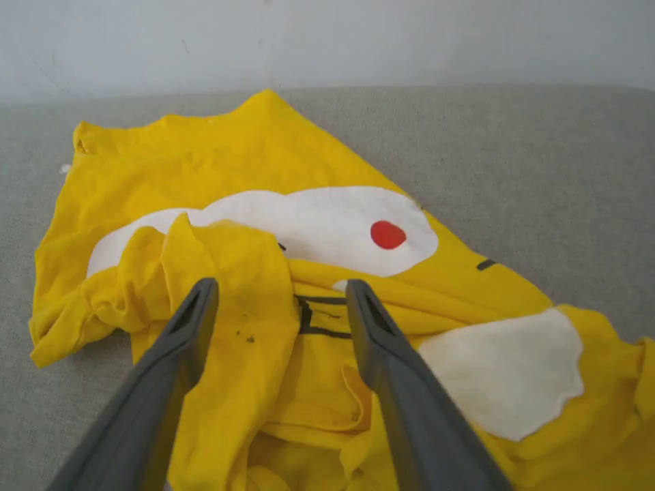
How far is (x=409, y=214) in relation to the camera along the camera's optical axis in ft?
0.715

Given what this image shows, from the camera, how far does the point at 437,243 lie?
7.96 inches

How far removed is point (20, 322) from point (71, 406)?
75mm

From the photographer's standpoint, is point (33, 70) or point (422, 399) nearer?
point (422, 399)

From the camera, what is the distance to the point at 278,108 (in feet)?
0.951

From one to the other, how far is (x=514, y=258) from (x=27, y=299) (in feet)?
1.064

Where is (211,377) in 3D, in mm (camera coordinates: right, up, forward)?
(-57, -65, 160)

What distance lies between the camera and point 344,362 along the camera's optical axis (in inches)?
6.92

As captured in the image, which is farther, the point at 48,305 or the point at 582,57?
the point at 582,57

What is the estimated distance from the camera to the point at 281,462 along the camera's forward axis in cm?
15.7

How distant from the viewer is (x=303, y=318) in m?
0.179

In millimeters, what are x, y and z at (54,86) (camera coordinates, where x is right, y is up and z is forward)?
(-454, 267, 496)

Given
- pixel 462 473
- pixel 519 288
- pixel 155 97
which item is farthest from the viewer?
pixel 155 97

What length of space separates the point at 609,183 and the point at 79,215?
39.0cm

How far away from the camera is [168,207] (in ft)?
0.760

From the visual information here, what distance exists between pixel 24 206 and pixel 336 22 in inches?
15.06

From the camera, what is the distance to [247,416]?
143mm

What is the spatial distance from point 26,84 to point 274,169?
572 millimetres

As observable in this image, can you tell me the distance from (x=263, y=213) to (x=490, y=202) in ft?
0.523

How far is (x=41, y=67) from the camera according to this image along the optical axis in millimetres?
467

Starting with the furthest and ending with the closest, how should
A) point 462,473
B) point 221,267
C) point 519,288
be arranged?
1. point 519,288
2. point 221,267
3. point 462,473

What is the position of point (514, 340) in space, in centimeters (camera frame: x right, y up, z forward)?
(7.4, -3.8, 14.6)

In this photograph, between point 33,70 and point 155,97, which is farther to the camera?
point 33,70
